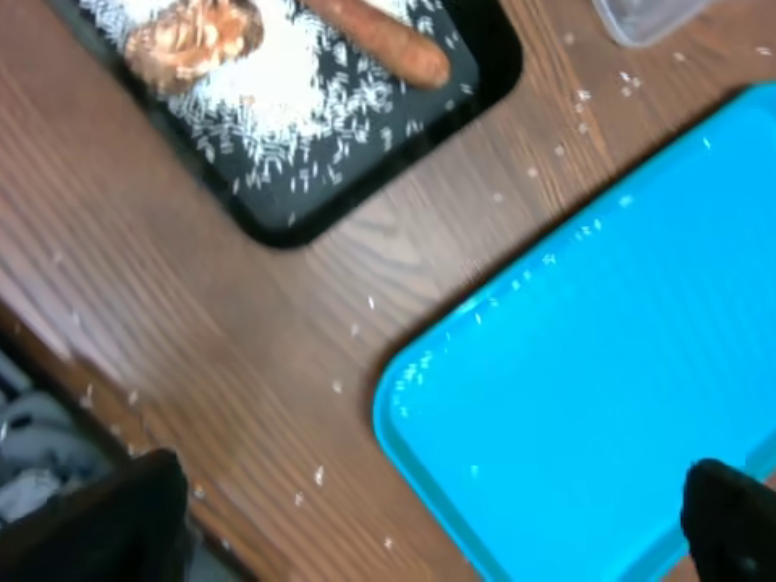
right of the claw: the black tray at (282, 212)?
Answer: no
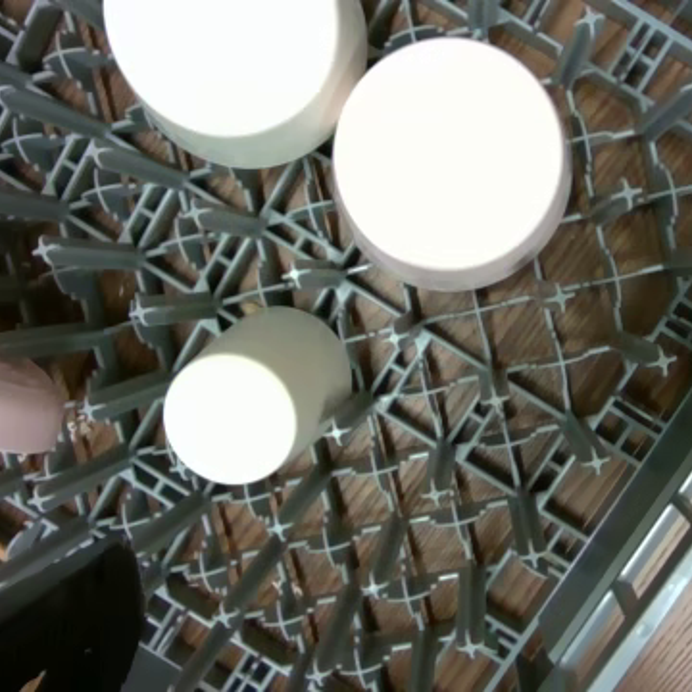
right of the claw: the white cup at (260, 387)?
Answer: no
